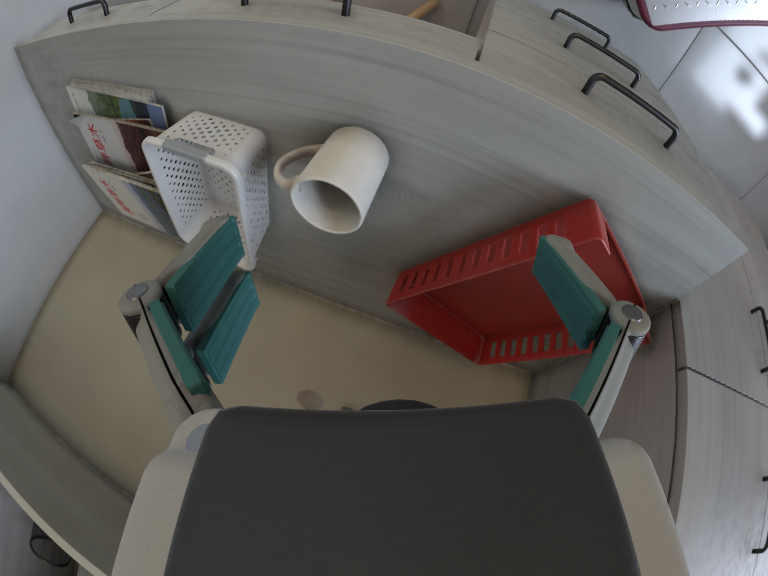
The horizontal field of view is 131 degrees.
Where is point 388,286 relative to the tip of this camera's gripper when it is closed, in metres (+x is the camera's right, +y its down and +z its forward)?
(0.005, 0.010, 0.488)

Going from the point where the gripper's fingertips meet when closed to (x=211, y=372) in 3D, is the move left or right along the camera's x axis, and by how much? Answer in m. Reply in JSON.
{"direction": "left", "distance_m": 0.063}

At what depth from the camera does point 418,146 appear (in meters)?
0.34

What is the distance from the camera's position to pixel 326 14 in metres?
0.29

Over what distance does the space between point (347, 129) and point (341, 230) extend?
4.38 inches

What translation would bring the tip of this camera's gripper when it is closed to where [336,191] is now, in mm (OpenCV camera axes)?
(-59, -100, 247)

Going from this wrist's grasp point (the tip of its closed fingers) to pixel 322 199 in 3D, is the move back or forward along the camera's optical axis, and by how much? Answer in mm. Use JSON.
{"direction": "forward", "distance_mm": 234}

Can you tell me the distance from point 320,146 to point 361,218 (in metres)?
0.11

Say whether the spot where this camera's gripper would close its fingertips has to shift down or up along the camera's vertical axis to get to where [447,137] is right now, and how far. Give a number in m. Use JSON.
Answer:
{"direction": "up", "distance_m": 0.141}

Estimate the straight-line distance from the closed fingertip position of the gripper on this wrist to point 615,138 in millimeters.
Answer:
277

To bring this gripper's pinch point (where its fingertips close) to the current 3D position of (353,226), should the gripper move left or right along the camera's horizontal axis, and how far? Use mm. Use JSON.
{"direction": "left", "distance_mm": 35}

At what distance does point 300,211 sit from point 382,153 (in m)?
0.11

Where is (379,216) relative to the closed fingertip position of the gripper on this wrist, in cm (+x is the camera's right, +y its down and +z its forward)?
(-0.9, -8.7, 32.7)

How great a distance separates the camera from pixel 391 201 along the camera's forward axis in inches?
16.77

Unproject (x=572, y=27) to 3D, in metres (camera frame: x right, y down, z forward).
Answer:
(0.441, -0.610, 0.529)

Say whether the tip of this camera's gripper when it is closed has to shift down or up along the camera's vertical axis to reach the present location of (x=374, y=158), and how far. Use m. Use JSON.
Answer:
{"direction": "up", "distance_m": 0.121}

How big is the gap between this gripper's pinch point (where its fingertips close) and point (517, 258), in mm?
264

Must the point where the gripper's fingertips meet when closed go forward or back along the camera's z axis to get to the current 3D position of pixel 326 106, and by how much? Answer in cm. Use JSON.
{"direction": "forward", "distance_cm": 19.1}

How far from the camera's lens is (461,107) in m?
0.28

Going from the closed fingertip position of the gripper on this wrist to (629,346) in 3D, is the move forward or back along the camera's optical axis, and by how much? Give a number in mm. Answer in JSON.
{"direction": "back", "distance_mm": 54}
